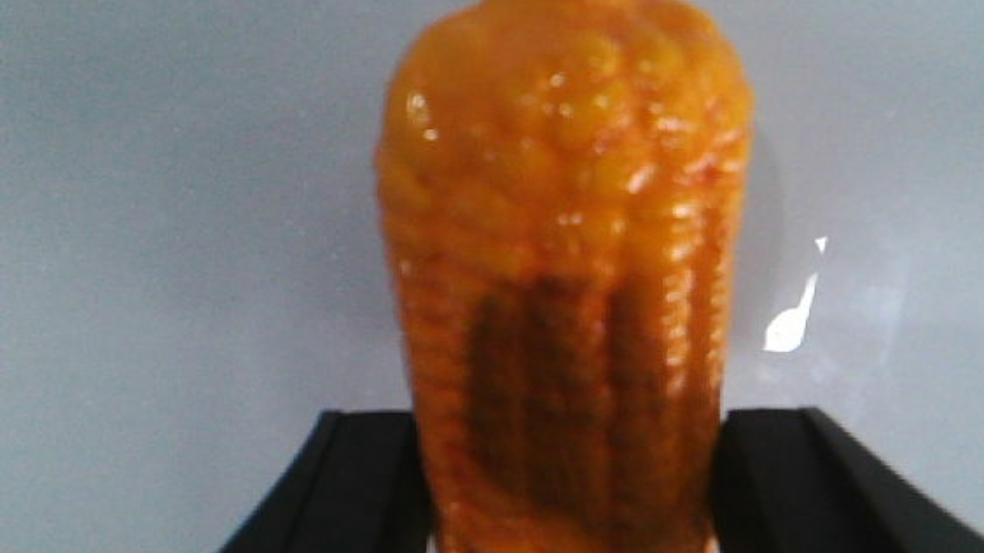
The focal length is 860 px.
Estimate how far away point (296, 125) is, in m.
0.131
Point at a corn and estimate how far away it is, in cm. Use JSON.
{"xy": [565, 146], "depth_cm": 8.6}
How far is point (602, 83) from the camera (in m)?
0.086
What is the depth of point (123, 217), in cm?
13.9
